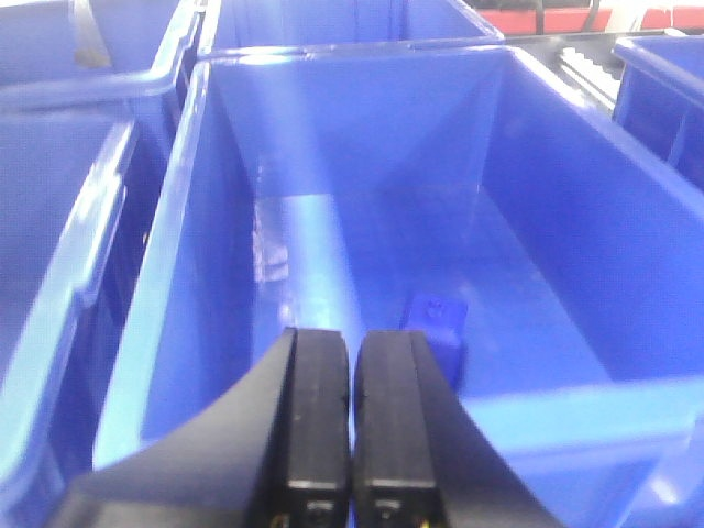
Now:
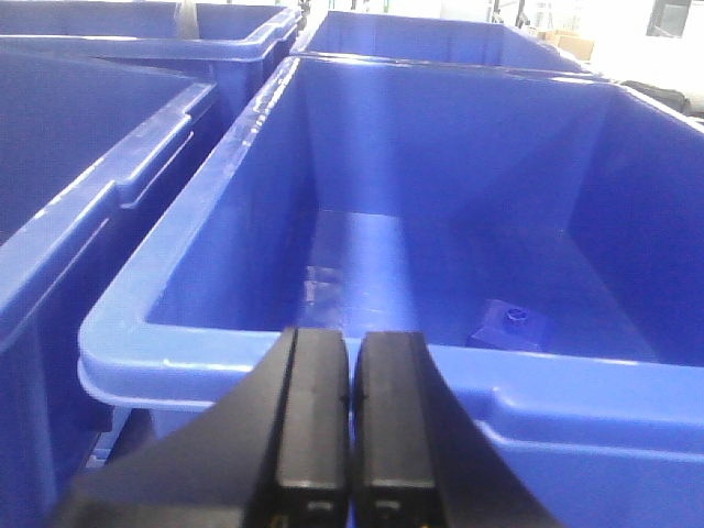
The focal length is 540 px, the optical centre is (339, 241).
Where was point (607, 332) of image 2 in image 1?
[520, 284]
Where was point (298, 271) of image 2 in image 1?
[247, 271]
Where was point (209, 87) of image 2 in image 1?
[129, 128]
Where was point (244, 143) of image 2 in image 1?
[179, 209]
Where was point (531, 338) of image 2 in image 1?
[451, 325]
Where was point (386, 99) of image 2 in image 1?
[301, 91]
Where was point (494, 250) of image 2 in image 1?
[420, 216]
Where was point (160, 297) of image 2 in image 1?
[145, 415]
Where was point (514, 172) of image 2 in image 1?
[428, 139]
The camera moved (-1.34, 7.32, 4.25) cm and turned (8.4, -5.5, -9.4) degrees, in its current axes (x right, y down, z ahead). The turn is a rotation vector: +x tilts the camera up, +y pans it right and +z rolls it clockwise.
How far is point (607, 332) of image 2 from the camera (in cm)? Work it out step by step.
In image 1: (520, 284)
Lens distortion: small
With the camera's turn undone = (520, 284) rotated by (-8.4, 5.5, 9.4) degrees = (569, 404)
Disparity in y = 404 - 332 = 72 px
Pixels from centre = 404 - 241 = 163 px
Depth = (focal length * move down - pixels from centre * move ahead) / disparity = (540 * 7.32 - 163 * 4.25) / 72 = (3952.8 - 692.75) / 72 = 3260.05 / 72 = 45.3 cm
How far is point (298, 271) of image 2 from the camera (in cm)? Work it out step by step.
In image 1: (247, 271)
Lens distortion: small
With the camera's turn undone = (247, 271) rotated by (-8.4, 5.5, 9.4) degrees = (288, 339)
Disparity in y = 339 - 271 = 68 px
Pixels from centre = 339 - 241 = 98 px
Depth = (focal length * move down - pixels from centre * move ahead) / disparity = (540 * 7.32 - 98 * 4.25) / 68 = (3952.8 - 416.5) / 68 = 3536.3 / 68 = 52.0 cm
